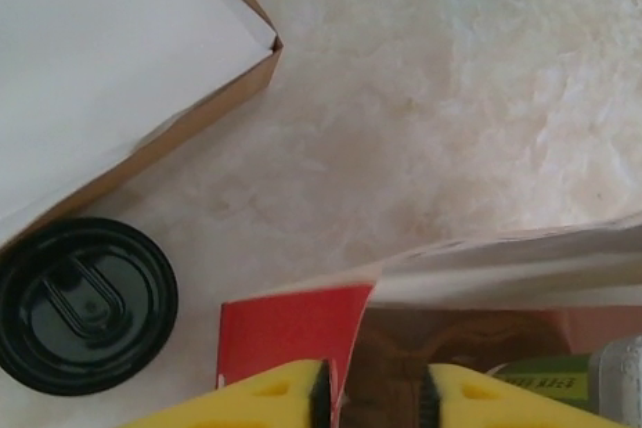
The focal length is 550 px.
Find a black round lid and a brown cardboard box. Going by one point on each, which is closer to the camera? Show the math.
Black round lid: at (82, 297), depth ≈ 28.6 cm
Brown cardboard box: at (253, 81), depth ≈ 33.6 cm
Compare the depths: 28.6 < 33.6
Answer: black round lid
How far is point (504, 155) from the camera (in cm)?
42.2
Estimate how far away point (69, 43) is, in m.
0.29
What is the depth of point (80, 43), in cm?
29.4
